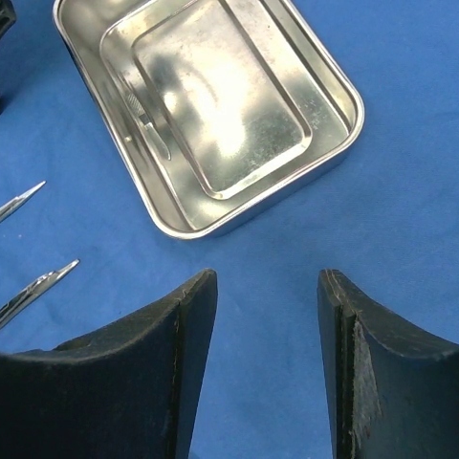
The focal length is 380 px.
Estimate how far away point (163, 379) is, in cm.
8.0
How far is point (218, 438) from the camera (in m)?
0.259
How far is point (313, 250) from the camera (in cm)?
27.2
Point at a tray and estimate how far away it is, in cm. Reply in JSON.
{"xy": [227, 105], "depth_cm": 30.4}
